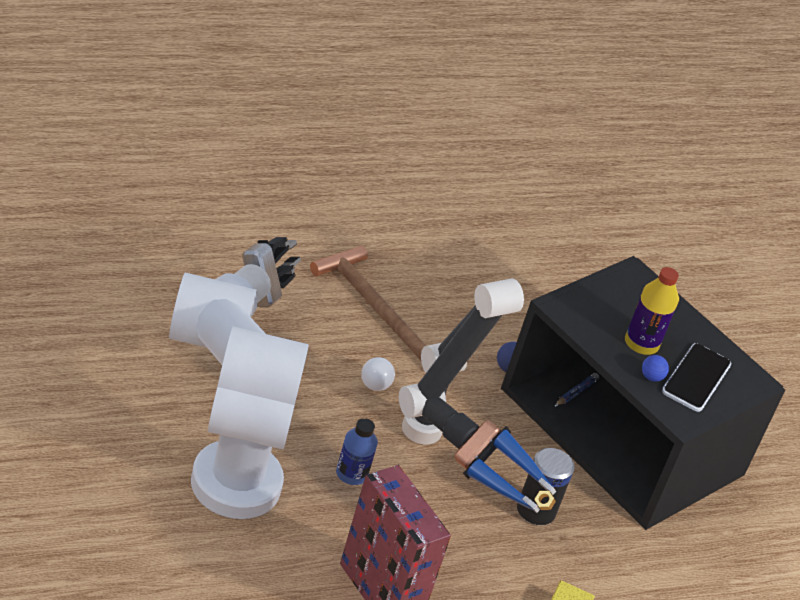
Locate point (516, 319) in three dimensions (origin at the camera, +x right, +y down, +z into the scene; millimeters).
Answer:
(210, 35, 3589)

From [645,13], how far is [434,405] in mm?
1624

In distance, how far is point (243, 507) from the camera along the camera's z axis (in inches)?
121.42

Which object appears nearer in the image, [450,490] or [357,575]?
[357,575]

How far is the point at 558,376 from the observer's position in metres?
3.478

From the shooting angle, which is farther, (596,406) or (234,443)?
(596,406)

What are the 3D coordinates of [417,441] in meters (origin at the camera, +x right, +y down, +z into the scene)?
(0.029, 0.235, 3.300)

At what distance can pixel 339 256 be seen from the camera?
3.574m

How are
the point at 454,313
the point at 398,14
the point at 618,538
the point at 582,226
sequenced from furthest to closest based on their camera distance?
the point at 398,14 > the point at 582,226 > the point at 454,313 > the point at 618,538

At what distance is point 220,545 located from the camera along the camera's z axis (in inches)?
120.43

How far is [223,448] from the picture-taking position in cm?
306.2

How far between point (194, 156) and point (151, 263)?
0.322 m

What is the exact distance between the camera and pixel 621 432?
134.14 inches

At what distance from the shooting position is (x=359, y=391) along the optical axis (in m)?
3.369

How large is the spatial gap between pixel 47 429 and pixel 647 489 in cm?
99.1

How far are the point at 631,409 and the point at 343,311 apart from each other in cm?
53.2

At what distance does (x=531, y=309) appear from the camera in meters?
3.315

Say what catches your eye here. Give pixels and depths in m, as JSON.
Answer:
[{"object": "bottle", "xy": [357, 453], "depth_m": 3.160}]
